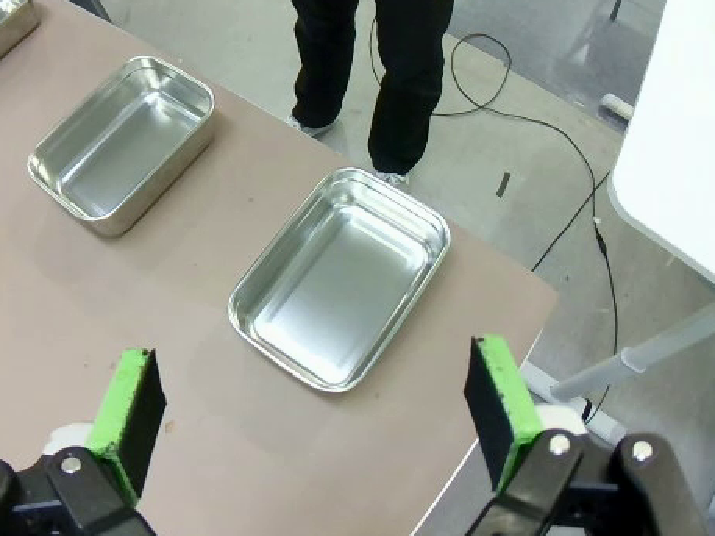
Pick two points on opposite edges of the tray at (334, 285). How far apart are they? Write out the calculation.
Actual size ≈ 13.1 cm
Opposite edges: (280, 233), (403, 321)
Size in pixels = sqrt((403 - 280)^2 + (321 - 233)^2) = 151 px
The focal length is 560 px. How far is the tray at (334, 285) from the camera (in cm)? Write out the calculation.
Distance = focal length * actual size / size in pixels = 560 * 13.1 / 151 = 48.6 cm
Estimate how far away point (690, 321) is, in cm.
69.4
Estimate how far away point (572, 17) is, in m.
1.92
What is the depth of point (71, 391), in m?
0.47
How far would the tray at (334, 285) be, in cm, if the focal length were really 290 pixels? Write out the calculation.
Distance = focal length * actual size / size in pixels = 290 * 13.1 / 151 = 25.2 cm
